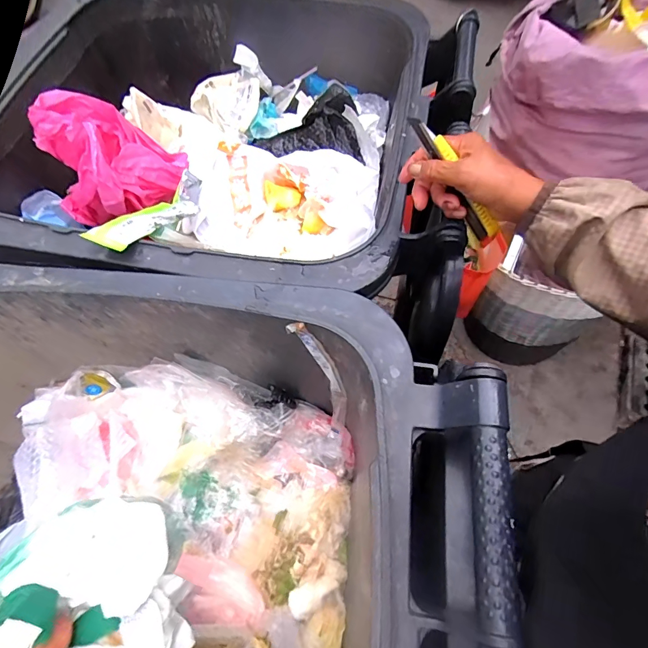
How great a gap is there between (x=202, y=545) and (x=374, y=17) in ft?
2.628

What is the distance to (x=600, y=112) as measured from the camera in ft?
3.268

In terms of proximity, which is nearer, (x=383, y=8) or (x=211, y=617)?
(x=211, y=617)

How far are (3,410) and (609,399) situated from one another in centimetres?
158.0

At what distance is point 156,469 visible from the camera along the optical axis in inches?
24.92

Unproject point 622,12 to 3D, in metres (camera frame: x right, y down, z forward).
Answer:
(0.792, -0.826, 1.081)

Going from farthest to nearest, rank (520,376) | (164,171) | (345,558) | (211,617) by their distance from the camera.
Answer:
(520,376) → (164,171) → (345,558) → (211,617)

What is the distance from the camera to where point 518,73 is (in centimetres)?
100.9

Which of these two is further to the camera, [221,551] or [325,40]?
[325,40]

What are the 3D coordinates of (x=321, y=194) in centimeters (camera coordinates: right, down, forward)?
(-0.4, -19.5, 61.5)

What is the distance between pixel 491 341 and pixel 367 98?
35.41 inches

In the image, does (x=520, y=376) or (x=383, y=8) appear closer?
(x=383, y=8)

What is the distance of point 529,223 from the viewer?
38.1 centimetres

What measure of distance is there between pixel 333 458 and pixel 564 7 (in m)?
1.251

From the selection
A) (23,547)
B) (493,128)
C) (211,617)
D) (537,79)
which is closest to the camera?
(23,547)

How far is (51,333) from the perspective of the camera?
504mm

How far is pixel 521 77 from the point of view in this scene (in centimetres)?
101.6

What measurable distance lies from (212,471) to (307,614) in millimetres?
230

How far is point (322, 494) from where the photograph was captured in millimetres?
583

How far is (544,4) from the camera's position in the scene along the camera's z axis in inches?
44.26

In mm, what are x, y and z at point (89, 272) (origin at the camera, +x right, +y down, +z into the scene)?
(-241, -52, 415)

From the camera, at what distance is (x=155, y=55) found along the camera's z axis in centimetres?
72.4

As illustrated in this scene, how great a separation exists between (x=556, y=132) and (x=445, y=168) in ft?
3.067
